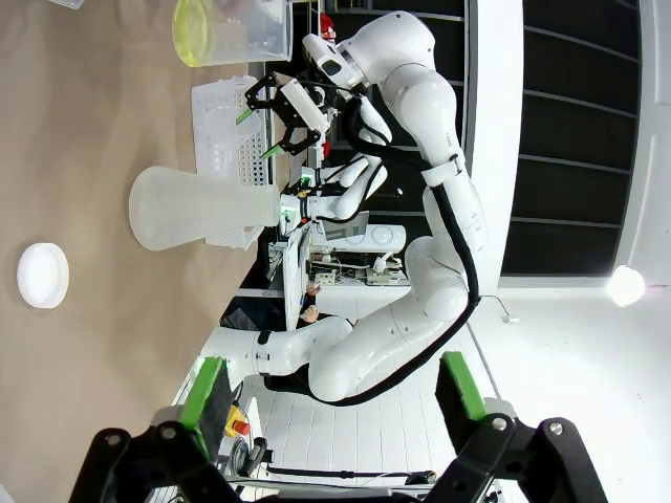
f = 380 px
1. Need depth of the flask seen at (199, 205) from the camera. Report lengths in centimeters.
40.1 centimetres
2. Determine whether the disc seen at (44, 275) is positioned at a distance of less than 60 centimetres from the camera.
yes
3. Now find how far the disc seen at (44, 275) is from the flask seen at (199, 205). Report lengths in centimeters.
19.4 centimetres
4. What margin of depth does the spot at pixel (523, 260) have over the spot at pixel (33, 203) in centimeters?
481.4 centimetres
5. I'd like the distance from the camera to the spot at pixel (495, 220). Report lengths in centimeters.
464.9 centimetres
6. Which has more distance from the camera: the spot at pixel (316, 232) or the spot at pixel (159, 66)?
the spot at pixel (316, 232)
7. Give the range difference of the spot at pixel (632, 263) relative to the spot at pixel (78, 433). Report lengths in centimeters.
449.2 centimetres
